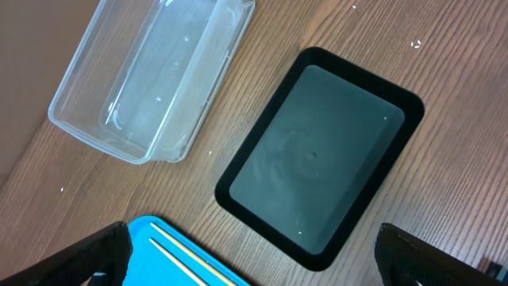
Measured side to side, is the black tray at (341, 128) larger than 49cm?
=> no
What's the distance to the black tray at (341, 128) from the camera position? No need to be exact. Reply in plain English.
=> The estimated depth of the black tray at (341, 128) from the camera is 38cm.
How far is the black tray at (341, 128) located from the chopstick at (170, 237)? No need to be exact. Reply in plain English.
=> The Euclidean distance from the black tray at (341, 128) to the chopstick at (170, 237) measures 32cm.
